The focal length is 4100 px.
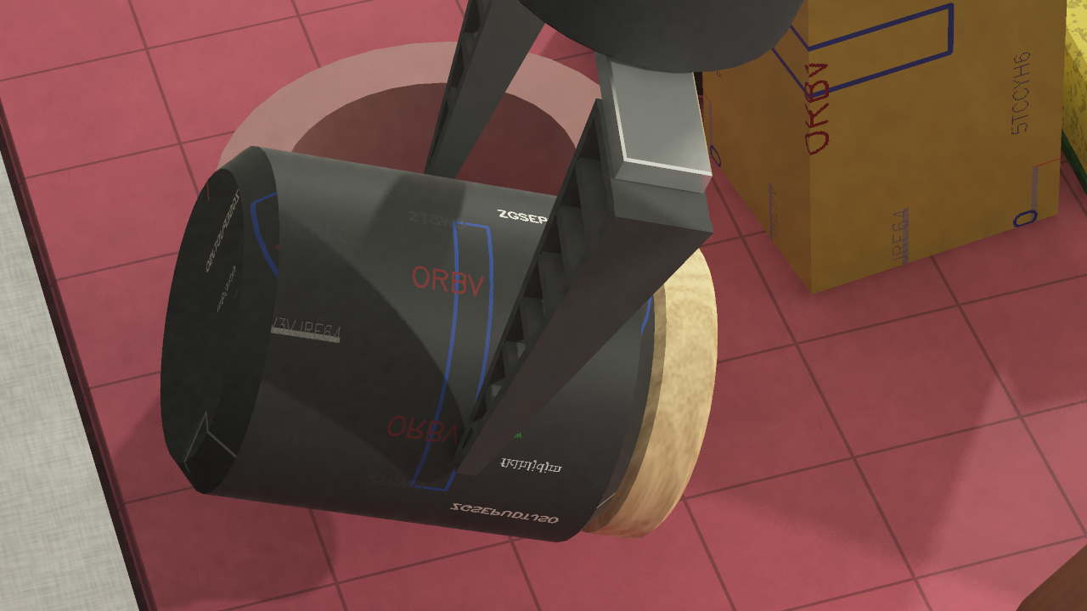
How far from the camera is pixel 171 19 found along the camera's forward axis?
45.95 inches

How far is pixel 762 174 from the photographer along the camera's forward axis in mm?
1073

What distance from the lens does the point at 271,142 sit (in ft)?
3.439

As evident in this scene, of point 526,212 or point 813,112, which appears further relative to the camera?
point 813,112

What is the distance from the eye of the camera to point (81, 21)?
116.8cm

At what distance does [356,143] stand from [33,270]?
1.180 m

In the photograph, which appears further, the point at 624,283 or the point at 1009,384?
the point at 1009,384

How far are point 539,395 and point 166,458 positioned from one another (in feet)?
0.679

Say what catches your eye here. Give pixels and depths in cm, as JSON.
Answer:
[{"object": "jar", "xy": [394, 350], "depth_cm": 87.3}]

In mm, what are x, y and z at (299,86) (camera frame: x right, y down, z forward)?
(-63, -57, 1064)

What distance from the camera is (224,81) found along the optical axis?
3.756 ft

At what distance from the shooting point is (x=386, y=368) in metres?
0.872

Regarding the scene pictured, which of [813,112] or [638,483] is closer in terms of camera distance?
[638,483]

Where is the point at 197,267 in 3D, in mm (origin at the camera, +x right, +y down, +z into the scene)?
(-77, -8, 908)

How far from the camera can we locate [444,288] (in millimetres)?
878

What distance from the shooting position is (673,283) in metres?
0.904

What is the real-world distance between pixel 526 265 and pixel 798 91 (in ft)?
0.527

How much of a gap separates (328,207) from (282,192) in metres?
0.010
